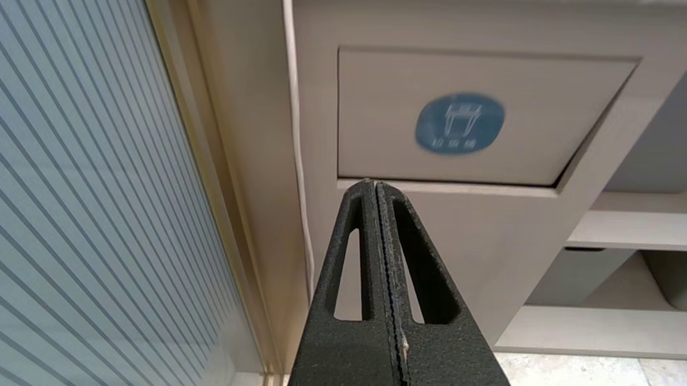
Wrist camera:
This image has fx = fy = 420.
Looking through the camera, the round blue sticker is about 18.5 inches away.
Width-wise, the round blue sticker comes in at 3.8 inches.
